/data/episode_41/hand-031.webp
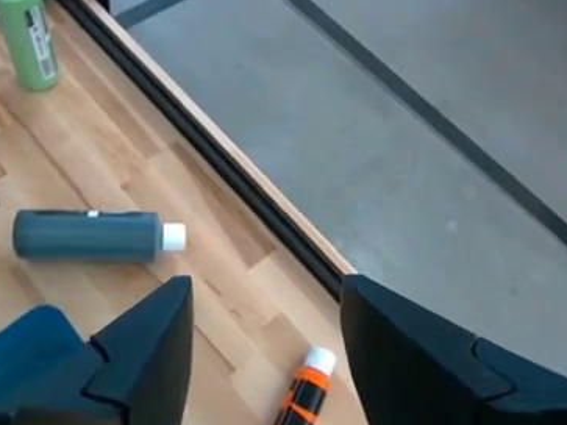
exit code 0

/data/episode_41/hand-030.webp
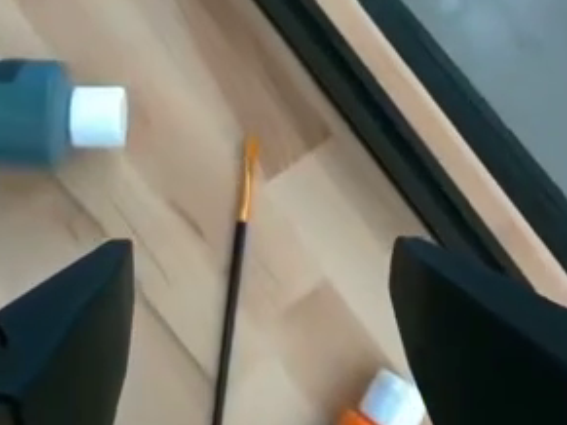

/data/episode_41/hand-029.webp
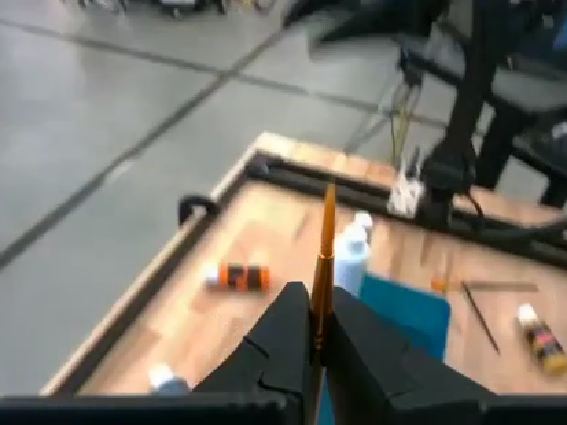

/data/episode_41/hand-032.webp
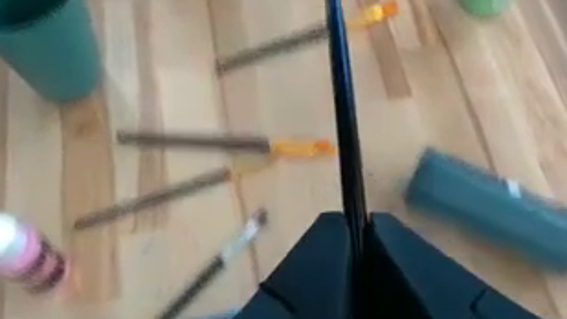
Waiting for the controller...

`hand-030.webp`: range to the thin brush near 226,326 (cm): 31
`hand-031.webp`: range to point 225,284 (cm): 52
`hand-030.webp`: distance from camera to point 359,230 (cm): 32
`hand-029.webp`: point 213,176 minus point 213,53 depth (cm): -148
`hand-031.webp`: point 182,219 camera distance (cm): 55
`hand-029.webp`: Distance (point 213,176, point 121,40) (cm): 238
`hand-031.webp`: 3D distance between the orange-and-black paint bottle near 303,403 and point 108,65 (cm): 46
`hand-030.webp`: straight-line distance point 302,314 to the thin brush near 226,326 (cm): 4
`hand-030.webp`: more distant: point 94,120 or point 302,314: point 302,314
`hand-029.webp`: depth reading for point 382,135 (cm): 298
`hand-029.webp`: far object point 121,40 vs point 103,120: point 121,40
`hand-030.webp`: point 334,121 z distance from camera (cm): 32
